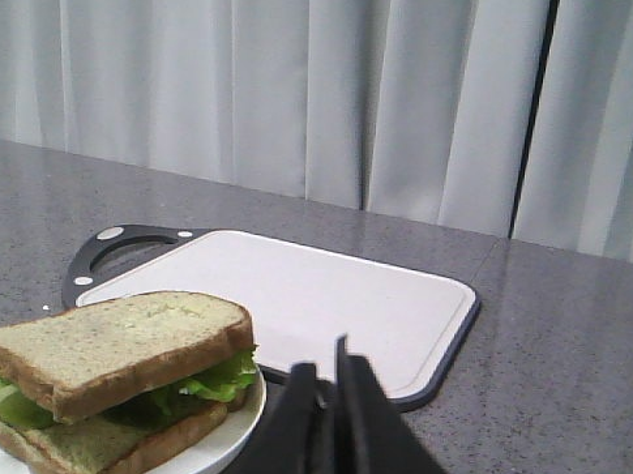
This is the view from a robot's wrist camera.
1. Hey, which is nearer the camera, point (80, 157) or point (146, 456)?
Point (146, 456).
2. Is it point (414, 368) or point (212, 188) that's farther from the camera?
Point (212, 188).
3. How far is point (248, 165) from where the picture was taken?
About 91.5 centimeters.
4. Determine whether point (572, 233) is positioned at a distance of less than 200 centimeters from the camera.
Yep.
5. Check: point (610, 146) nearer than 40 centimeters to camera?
Nope.
